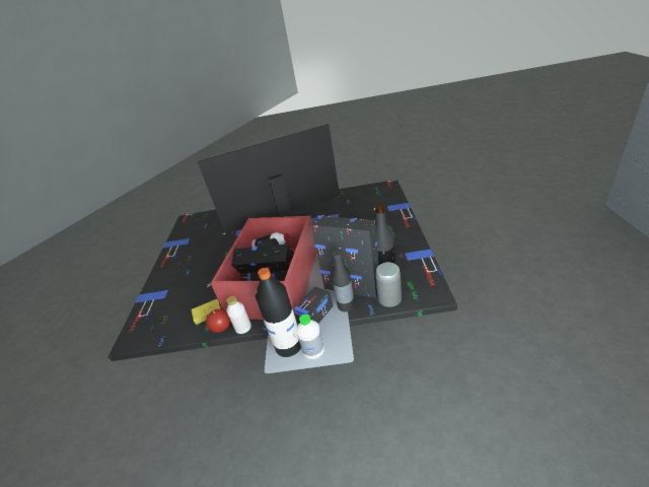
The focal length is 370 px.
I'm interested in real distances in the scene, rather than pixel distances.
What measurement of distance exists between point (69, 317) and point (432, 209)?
2611 millimetres

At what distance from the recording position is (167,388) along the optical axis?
184.4cm

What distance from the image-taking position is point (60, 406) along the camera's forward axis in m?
1.86

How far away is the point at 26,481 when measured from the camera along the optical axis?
1.58 metres

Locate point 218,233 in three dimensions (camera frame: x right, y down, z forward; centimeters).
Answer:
(-50.7, -4.6, 175.5)

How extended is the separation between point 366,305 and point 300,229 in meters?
0.42

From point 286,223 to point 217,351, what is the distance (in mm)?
946

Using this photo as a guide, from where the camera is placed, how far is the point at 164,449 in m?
1.59

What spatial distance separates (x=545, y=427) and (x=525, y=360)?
304 millimetres

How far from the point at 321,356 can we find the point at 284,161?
799 mm

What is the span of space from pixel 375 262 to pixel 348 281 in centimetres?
11.5

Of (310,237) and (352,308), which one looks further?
(310,237)

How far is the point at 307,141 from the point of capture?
1.49 m

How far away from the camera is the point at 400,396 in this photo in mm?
1619

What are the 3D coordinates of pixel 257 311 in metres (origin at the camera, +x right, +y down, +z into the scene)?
(-0.228, 0.232, 1.242)

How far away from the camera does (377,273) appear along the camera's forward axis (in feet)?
3.80

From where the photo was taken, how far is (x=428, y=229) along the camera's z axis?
2553 millimetres

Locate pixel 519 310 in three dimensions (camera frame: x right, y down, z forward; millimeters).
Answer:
(1002, 346, 1884)

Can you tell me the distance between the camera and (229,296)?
121.7 centimetres

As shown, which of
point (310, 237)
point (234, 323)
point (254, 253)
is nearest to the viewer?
point (234, 323)

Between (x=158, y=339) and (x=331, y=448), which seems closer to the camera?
(x=158, y=339)

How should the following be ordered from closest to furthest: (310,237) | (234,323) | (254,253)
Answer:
(234,323) < (254,253) < (310,237)

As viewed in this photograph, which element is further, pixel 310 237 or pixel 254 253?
pixel 310 237
